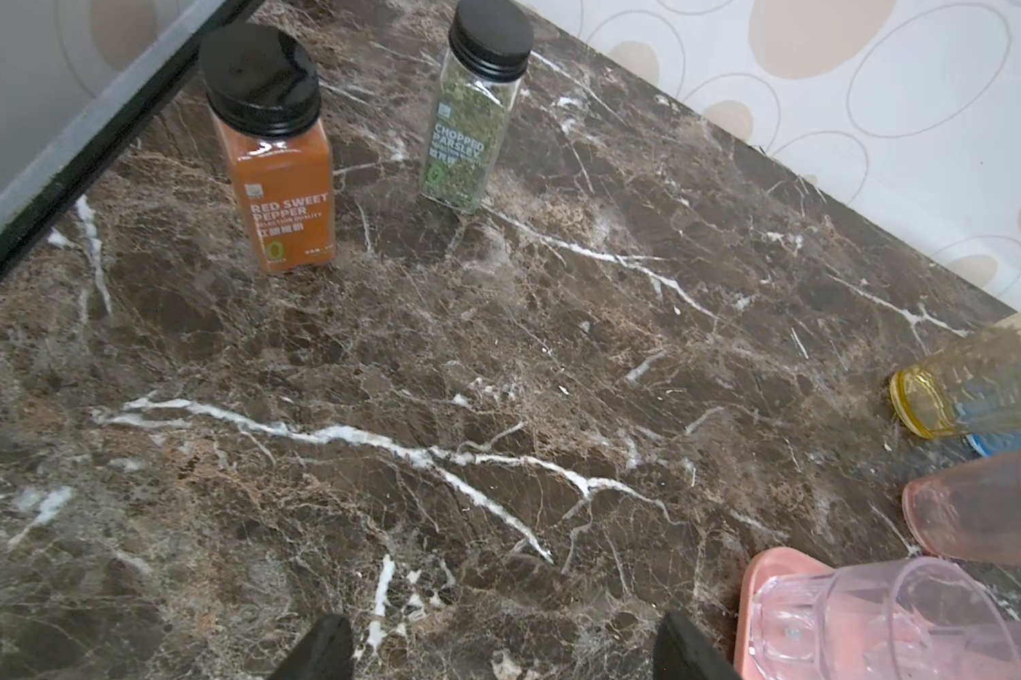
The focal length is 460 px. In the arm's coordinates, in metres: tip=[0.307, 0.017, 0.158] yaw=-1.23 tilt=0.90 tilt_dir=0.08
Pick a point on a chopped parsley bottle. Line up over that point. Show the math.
Chopped parsley bottle: pixel (485, 65)
Spot straight below the gripper: (404, 612)
Error right in the picture ~ 0.011 m
Error up in the picture ~ 0.236 m
Picture right, in the arm's axes = (cos(yaw), sin(yaw)) = (cos(-1.23), sin(-1.23)) = (0.334, -0.942)
Picture up, in the arm's axes = (-sin(yaw), cos(yaw)) = (0.942, 0.334)
Move = error right * picture right + error up * picture up = 0.011 * (0.334, -0.942) + 0.236 * (0.942, 0.334) = (0.226, 0.068) m
New position = tip + move = (0.307, 0.017) + (0.226, 0.068) = (0.533, 0.085) m
Length of the move = sqrt(0.226**2 + 0.068**2) = 0.236 m
Already lined up (within 0.02 m)? 0.236 >= 0.02, so no
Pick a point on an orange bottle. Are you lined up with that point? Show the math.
Orange bottle: pixel (258, 70)
Spot straight below the gripper: (404, 612)
Error right in the picture ~ -0.082 m
Error up in the picture ~ 0.185 m
Picture right, in the arm's axes = (cos(yaw), sin(yaw)) = (cos(-1.23), sin(-1.23)) = (0.334, -0.942)
Picture up, in the arm's axes = (-sin(yaw), cos(yaw)) = (0.942, 0.334)
Move = error right * picture right + error up * picture up = -0.082 * (0.334, -0.942) + 0.185 * (0.942, 0.334) = (0.147, 0.139) m
New position = tip + move = (0.307, 0.017) + (0.147, 0.139) = (0.454, 0.156) m
Length of the move = sqrt(0.147**2 + 0.139**2) = 0.202 m
Lined up (within 0.02 m)? 0.202 >= 0.02, so no
